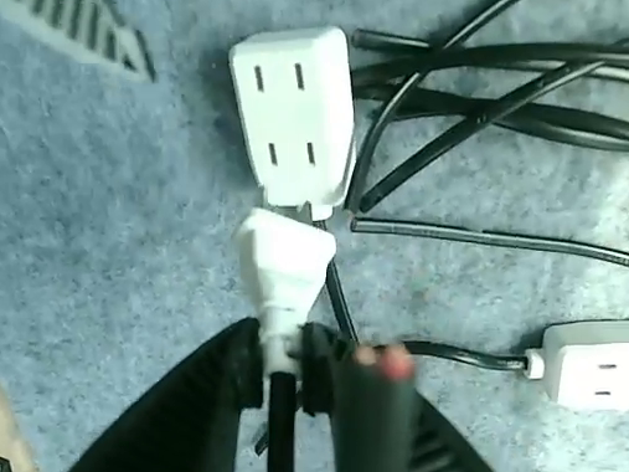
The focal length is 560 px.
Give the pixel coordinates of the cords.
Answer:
[519,101]

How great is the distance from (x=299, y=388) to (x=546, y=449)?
0.543ft

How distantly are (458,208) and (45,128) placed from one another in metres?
0.137

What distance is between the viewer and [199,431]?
9.4 cm

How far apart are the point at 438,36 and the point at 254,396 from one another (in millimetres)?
120

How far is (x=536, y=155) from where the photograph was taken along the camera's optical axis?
18.6 centimetres

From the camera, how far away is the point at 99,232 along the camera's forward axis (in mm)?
193

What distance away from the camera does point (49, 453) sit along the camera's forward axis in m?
0.229

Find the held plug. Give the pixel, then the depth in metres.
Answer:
(283,258), 0.137 metres

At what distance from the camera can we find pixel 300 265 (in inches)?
5.43

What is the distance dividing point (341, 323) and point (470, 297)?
0.049 m

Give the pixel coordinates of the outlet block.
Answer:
(294,112)

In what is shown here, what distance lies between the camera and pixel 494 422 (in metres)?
0.232

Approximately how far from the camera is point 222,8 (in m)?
0.166

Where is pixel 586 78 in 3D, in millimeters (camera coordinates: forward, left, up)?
(177, -86, 50)

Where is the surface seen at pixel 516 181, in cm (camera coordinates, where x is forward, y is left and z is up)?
(19.0, -6.9, 1.8)

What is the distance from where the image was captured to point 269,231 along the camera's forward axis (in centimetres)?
13.8

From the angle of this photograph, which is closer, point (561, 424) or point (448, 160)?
point (448, 160)

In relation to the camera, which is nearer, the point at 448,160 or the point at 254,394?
the point at 254,394
